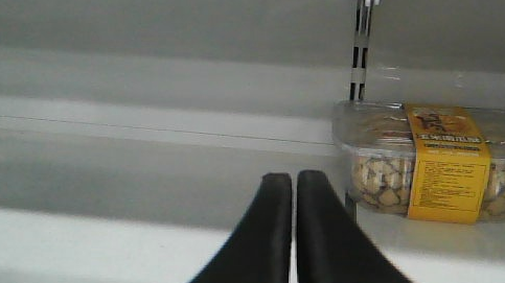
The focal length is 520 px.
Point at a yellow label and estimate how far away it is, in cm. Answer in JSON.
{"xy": [453, 161], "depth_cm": 53.6}
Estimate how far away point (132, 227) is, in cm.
55.5
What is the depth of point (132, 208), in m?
0.59
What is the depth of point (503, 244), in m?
0.54
